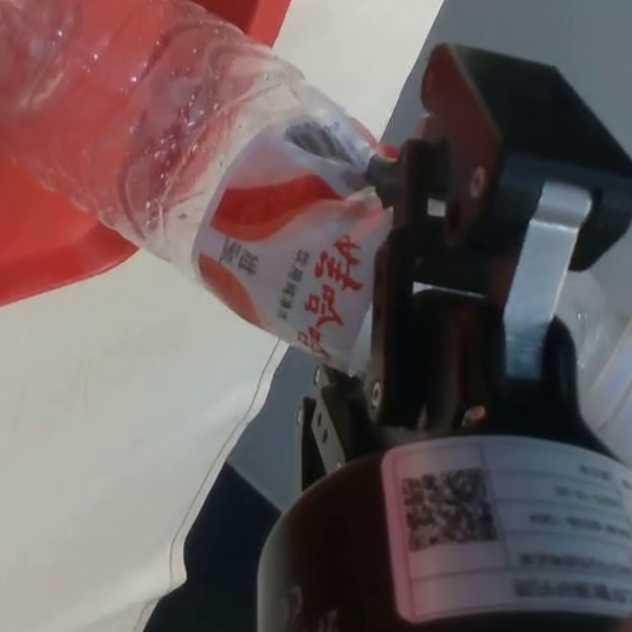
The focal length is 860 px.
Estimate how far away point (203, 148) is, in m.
0.236
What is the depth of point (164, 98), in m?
0.242
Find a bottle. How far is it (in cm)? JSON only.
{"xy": [139, 105], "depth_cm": 24.5}
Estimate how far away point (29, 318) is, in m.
0.395
